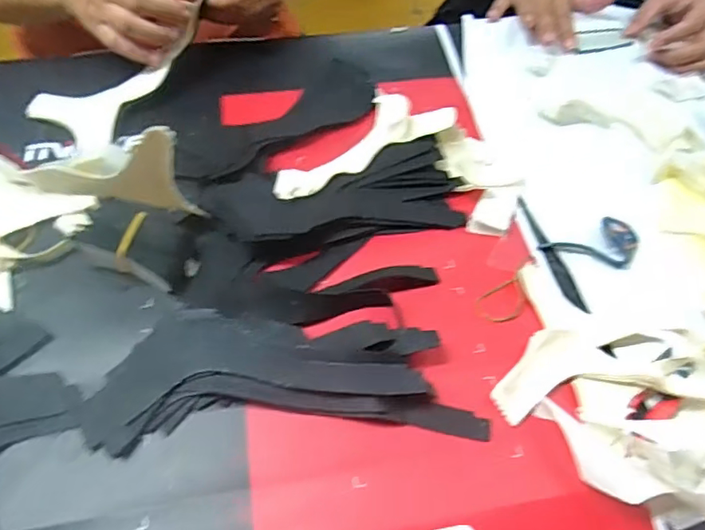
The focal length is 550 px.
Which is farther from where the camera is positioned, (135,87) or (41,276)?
(135,87)

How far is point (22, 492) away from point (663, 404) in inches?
15.46

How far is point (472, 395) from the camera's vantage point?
347mm

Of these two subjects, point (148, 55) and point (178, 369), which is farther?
point (148, 55)

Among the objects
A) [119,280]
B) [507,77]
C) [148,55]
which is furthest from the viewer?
[507,77]

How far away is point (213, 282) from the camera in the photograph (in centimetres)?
38.4

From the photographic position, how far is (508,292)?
1.284 feet

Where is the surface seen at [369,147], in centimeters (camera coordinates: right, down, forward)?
(1.4, -9.6, 44.4)

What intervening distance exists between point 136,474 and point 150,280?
12.5cm

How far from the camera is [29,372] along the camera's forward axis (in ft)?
1.138

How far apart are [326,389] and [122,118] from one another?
29.5cm

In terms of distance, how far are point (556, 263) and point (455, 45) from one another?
0.256 m

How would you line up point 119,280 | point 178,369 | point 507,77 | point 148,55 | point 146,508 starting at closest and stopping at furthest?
point 146,508
point 178,369
point 119,280
point 148,55
point 507,77

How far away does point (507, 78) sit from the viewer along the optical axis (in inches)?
20.20

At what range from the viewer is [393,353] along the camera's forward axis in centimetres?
35.0

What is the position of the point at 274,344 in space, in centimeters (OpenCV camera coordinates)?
(-5.0, 5.1, 34.8)

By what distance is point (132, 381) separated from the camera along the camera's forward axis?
0.341m

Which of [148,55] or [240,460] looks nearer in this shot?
[240,460]

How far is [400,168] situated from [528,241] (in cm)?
11.6

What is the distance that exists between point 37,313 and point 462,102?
38.3 centimetres

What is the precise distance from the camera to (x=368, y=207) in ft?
1.373

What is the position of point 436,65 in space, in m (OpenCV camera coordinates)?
(0.081, -0.192, 0.524)

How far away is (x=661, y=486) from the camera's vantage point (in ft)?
0.999
